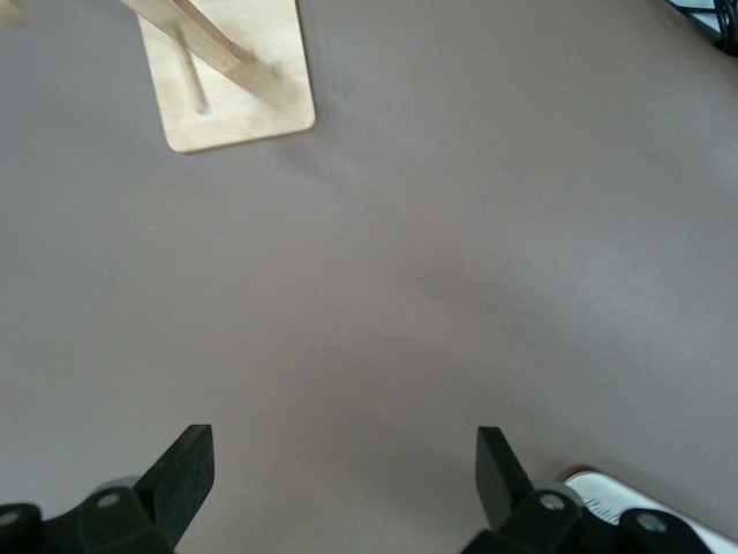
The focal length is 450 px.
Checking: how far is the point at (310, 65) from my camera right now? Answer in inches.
Around 18.3 in.
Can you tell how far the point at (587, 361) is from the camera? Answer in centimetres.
About 50.9 cm from the camera.
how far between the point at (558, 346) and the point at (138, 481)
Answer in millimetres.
About 478 mm.
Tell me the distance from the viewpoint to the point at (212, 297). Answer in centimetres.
About 51.4 cm from the camera.
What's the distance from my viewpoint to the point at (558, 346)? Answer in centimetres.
Maybe 50.8 cm.
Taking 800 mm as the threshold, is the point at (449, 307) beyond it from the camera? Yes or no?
no
